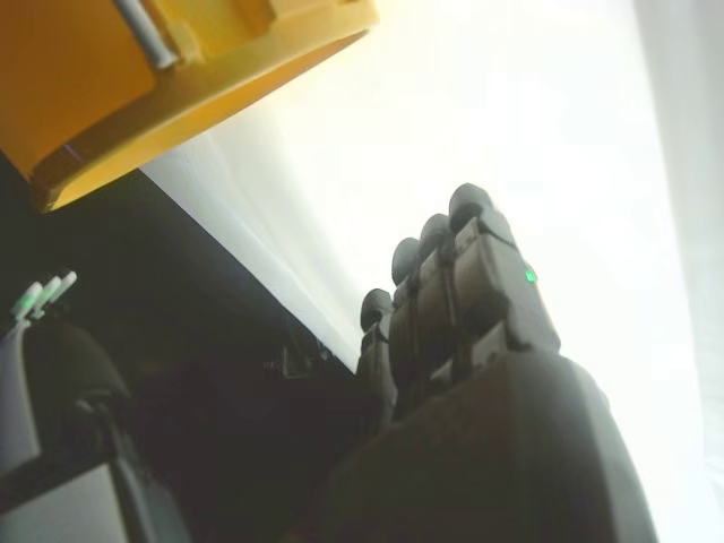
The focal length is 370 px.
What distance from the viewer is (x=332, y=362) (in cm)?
58.7

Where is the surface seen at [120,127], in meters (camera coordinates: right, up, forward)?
(-0.102, 0.062, 0.141)

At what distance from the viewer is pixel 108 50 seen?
0.129 metres

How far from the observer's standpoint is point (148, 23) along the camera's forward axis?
0.116 metres

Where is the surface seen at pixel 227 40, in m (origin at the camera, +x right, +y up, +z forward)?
(-0.058, 0.090, 0.134)

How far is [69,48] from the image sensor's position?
13.2 centimetres

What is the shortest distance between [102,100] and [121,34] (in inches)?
1.06

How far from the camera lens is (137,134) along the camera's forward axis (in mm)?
141

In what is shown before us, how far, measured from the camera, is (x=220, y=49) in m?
0.133

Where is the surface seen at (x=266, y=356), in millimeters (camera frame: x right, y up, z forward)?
(-173, -97, 533)

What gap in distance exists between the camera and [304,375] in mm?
564

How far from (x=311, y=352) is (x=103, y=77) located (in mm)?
466

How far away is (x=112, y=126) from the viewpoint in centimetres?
14.2

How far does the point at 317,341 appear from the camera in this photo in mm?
573

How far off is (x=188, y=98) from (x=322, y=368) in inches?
19.09
